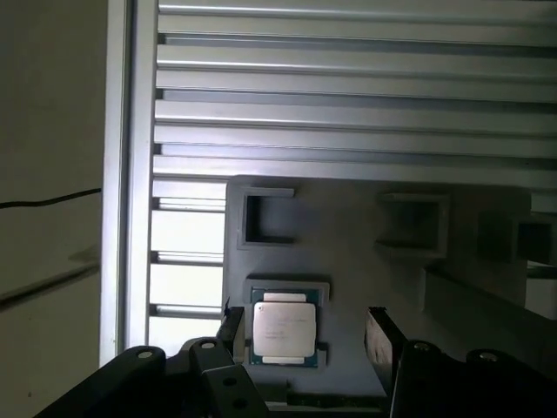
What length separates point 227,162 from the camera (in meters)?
0.250

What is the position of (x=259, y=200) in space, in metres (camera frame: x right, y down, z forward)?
(-0.014, -0.009, 0.244)

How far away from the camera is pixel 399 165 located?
0.810 feet

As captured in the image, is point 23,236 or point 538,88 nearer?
point 538,88

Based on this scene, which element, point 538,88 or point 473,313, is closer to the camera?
point 473,313

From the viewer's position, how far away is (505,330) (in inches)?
6.20

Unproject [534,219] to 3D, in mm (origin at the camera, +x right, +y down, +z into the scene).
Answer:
(155, 4, 207)

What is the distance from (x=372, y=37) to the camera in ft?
0.806

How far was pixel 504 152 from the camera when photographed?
0.247 metres

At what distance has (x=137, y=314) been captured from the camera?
255 millimetres

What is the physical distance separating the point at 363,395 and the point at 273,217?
145 mm

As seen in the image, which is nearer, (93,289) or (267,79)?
(267,79)

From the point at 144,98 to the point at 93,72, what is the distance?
1.014 meters

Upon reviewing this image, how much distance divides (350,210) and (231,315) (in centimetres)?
13.2

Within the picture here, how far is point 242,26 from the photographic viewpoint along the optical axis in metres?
0.247

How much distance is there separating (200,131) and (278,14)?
0.334ft

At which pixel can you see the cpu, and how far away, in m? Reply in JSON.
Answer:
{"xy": [284, 327], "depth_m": 0.232}

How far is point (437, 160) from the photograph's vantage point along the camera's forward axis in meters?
0.248
